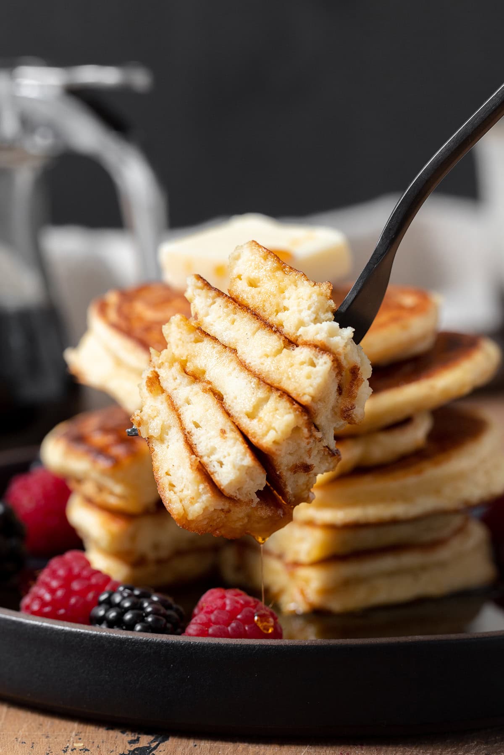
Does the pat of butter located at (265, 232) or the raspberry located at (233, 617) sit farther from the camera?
the pat of butter
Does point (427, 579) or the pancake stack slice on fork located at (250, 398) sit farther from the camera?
point (427, 579)
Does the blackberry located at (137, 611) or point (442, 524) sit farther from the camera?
point (442, 524)
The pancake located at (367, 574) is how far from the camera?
about 15.6 inches
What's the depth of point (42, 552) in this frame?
about 17.7 inches
